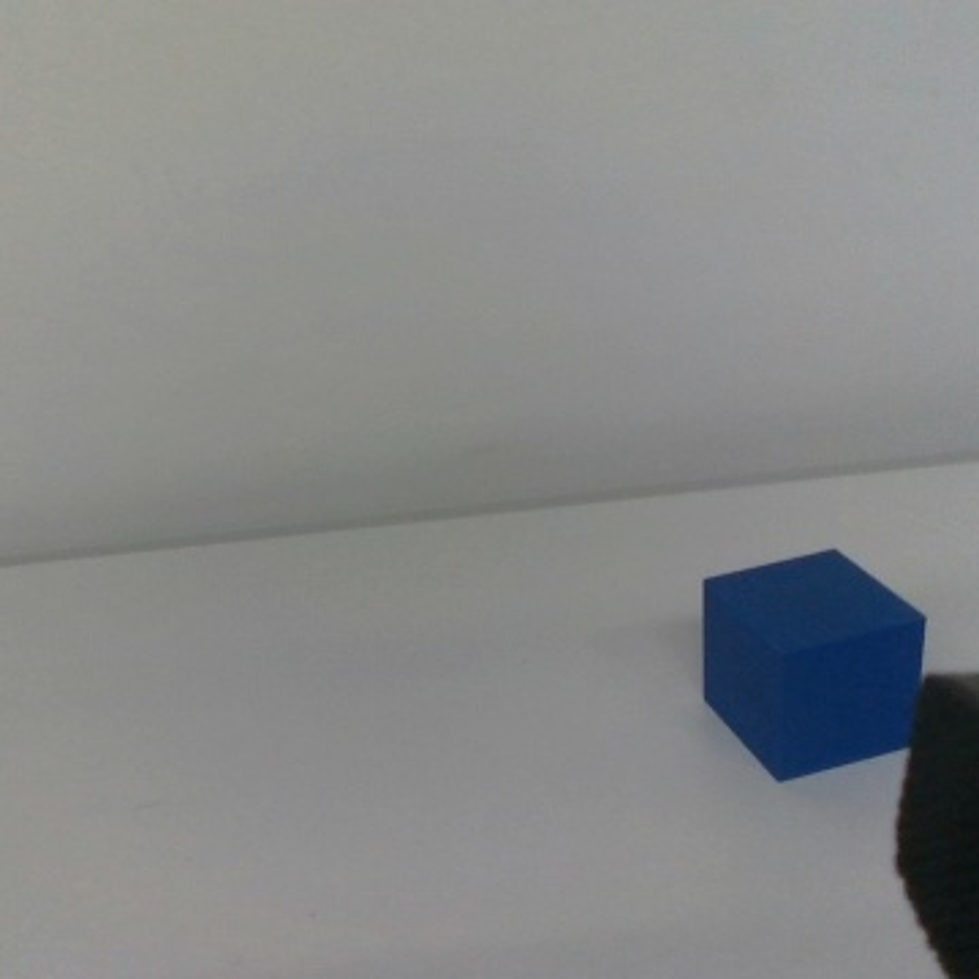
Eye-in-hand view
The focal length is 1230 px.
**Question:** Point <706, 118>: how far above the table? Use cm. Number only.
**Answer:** 16.8

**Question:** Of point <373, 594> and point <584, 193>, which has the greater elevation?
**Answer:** point <584, 193>

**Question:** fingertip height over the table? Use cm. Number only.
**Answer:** 19.3

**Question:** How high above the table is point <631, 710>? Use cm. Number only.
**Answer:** 0.0

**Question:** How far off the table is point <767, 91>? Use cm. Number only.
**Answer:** 17.7

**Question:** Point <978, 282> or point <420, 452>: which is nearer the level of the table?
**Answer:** point <420, 452>

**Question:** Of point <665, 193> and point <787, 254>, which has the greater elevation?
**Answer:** point <665, 193>

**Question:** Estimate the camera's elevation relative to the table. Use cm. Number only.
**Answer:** 27.0

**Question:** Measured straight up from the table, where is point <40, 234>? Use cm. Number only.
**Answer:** 15.1

